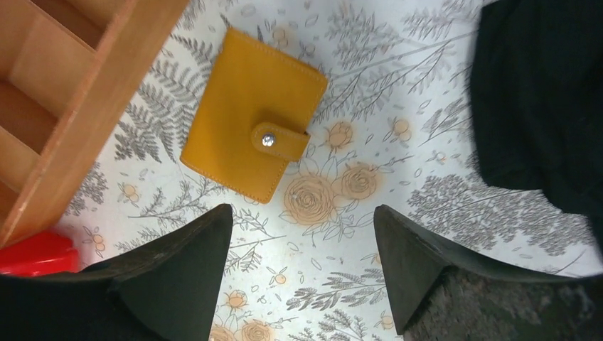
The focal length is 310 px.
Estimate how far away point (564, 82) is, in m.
0.185
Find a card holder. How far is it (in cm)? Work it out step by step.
Position in the image: (264, 89)
Edges: (223, 185), (282, 53)
Size in pixels = √((282 − 223)² + (185 − 53)²) = 145 px
Physical size ≈ 10.3 cm
Depth = focal length × physical size / size in pixels = 310 × 10.3 / 145 = 22.0 cm
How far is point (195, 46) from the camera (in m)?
0.225
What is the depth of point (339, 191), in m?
0.241
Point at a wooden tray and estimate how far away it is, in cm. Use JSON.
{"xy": [111, 47], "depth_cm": 18.4}
